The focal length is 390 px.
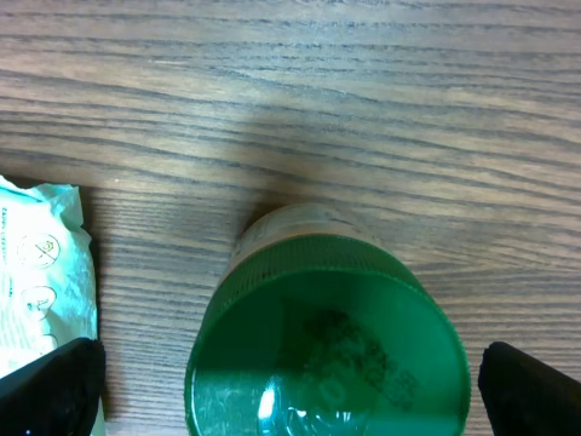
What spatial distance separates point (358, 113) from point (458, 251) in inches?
2.90

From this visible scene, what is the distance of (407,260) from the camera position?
171 mm

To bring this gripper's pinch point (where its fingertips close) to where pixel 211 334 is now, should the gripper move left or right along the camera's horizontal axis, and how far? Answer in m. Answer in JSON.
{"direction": "left", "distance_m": 0.017}

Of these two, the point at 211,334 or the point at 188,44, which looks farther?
the point at 188,44

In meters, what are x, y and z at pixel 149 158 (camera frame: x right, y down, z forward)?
(-0.058, -0.024, 0.161)

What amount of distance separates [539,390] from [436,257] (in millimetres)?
101

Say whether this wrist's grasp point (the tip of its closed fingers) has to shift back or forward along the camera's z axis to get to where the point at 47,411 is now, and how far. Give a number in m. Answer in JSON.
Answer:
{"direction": "back", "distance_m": 0.019}

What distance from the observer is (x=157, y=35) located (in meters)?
0.152

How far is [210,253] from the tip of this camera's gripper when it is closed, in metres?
0.084

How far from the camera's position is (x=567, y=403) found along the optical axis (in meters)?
0.065

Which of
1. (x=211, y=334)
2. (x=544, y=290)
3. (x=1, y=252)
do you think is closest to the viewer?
(x=211, y=334)

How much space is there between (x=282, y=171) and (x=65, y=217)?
0.082 meters

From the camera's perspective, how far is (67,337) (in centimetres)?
15.2

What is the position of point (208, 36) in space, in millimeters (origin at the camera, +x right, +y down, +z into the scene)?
(-32, -70, 152)

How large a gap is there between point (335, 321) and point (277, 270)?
0.016 meters

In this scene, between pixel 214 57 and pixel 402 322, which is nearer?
pixel 402 322

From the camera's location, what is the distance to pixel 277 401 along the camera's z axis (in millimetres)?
84

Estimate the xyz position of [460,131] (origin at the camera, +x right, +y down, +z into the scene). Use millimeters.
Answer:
(70, -36, 160)

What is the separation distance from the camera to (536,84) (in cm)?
15.7

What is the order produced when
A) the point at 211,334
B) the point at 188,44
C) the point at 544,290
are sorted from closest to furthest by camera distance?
the point at 211,334 → the point at 188,44 → the point at 544,290

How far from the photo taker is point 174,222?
0.166 metres

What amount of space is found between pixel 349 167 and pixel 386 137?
20 mm

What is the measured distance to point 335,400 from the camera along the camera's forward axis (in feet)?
0.274

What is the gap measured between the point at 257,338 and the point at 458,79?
133 millimetres

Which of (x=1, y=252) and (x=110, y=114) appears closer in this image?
(x=1, y=252)

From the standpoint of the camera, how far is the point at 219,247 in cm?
16.8

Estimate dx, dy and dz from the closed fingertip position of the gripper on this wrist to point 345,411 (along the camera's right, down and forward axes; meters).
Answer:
(0.011, 0.007, -0.011)
